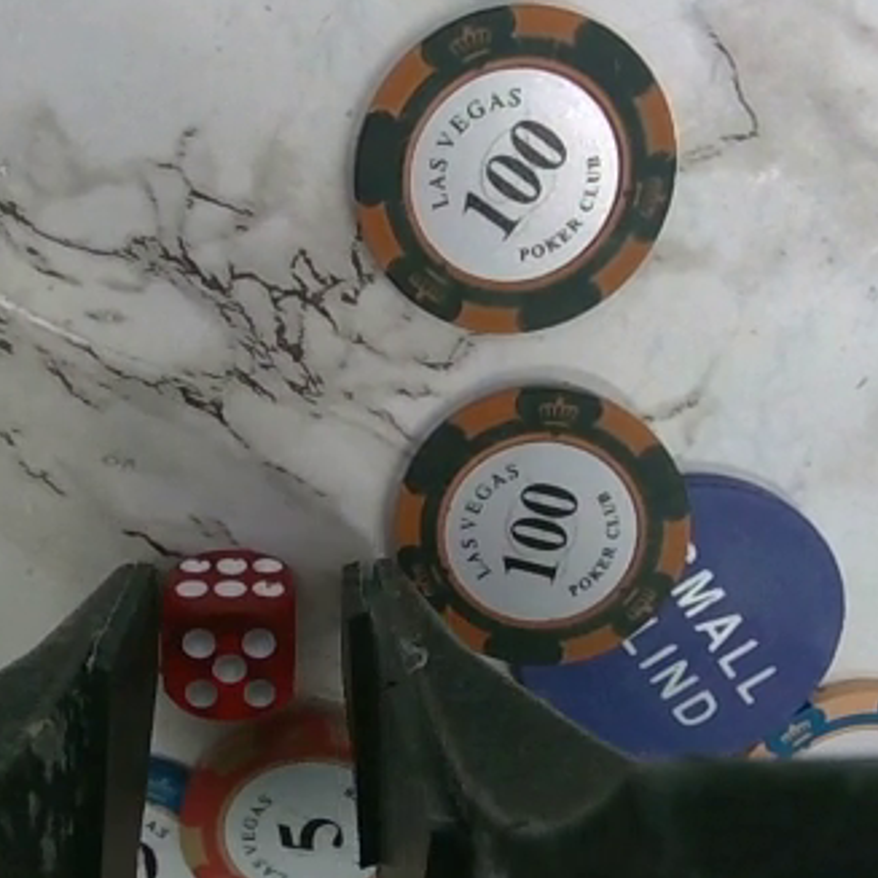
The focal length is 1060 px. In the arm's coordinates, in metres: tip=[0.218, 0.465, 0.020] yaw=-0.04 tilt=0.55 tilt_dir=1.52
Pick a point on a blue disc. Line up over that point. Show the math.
Blue disc: pixel (742, 640)
Where the gripper would land: (265, 585)
Offset right in the picture ≈ 0.071 m
Offset up in the picture ≈ -0.011 m
Picture right, in the arm's axes = (cos(yaw), sin(yaw)) = (cos(-0.04), sin(-0.04)) = (0.999, -0.040)
Picture up, in the arm's axes = (-sin(yaw), cos(yaw)) = (0.040, 0.999)
Move = offset right × picture right + offset up × picture up = 0.071 × (0.999, -0.040) + (-0.011) × (0.040, 0.999) = (0.070, -0.014) m
Goal = tip + move = (0.218, 0.465) + (0.070, -0.014) = (0.288, 0.451) m
Distance to move = √(0.070² + (-0.014)²) = 0.071 m
Already lined up (within 0.02 m)? 0.071 ≥ 0.02, so no
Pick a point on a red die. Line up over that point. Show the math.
Red die: pixel (229, 602)
Where the gripper would land: (265, 585)
Offset right in the picture ≈ -0.004 m
Offset up in the picture ≈ 0.001 m
Picture right, in the arm's axes = (cos(yaw), sin(yaw)) = (cos(-0.04), sin(-0.04)) = (0.999, -0.040)
Picture up, in the arm's axes = (-sin(yaw), cos(yaw)) = (0.040, 0.999)
Move = offset right × picture right + offset up × picture up = -0.004 × (0.999, -0.040) + 0.001 × (0.040, 0.999) = (-0.004, 0.001) m
Goal = tip + move = (0.218, 0.465) + (-0.004, 0.001) = (0.214, 0.466) m
Distance to move = √((-0.004)² + 0.001²) = 0.004 m
Already lined up (within 0.02 m)? 0.004 < 0.02, so yes
